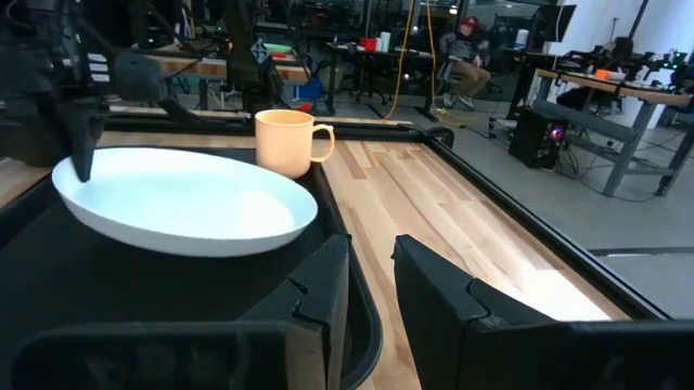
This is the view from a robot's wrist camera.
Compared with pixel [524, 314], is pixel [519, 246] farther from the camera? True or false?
true
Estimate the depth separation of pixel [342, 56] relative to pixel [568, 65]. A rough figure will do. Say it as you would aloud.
fifty-five centimetres
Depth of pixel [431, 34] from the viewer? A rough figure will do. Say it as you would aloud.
three hundred sixty-seven centimetres
